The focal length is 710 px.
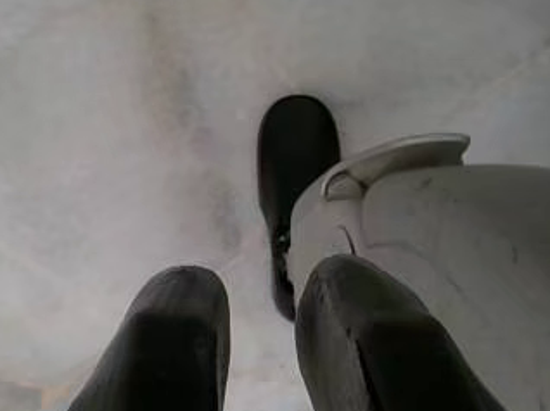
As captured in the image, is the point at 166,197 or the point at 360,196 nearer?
the point at 360,196

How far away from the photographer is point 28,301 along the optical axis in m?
0.646

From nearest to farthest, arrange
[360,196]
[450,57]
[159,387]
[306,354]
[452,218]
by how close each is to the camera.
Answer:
[159,387]
[306,354]
[452,218]
[360,196]
[450,57]

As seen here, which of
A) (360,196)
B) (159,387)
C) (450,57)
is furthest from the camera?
(450,57)

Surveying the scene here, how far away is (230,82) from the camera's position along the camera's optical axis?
62.5 centimetres

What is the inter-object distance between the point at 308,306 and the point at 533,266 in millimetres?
63

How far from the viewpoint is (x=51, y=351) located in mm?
650

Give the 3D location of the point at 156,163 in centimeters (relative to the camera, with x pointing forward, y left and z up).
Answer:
(63.3, 10.8, 3.8)

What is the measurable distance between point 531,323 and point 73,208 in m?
0.557

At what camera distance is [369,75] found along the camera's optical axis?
624 millimetres

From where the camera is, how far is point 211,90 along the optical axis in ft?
2.054

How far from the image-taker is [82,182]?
635mm

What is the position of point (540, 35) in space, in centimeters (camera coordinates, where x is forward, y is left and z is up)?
(62.0, -22.3, 14.3)

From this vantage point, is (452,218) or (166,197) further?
(166,197)

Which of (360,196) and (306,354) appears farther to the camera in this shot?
(360,196)

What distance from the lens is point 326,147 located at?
61.0 cm

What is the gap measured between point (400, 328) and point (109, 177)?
1.920 feet

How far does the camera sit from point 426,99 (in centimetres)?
62.5

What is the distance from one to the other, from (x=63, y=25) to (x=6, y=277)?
240 millimetres

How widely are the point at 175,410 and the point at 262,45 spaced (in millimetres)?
579

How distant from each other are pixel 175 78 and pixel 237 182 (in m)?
0.108

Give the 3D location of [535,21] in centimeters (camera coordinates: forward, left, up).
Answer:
(61.9, -21.8, 15.4)

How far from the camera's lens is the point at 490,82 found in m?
0.624
